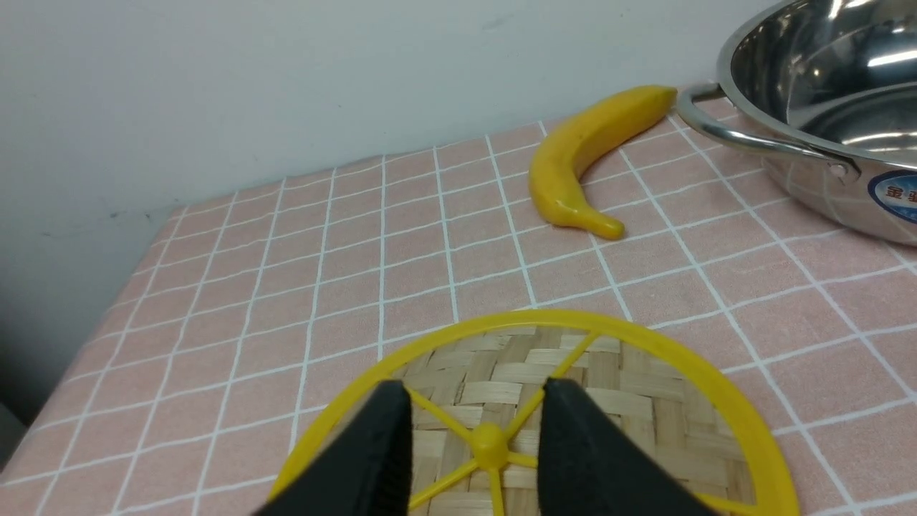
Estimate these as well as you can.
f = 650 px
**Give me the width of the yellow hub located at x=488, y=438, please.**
Around 0.014 m, I'd say.

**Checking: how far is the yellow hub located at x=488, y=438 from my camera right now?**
It's 0.257 m away.

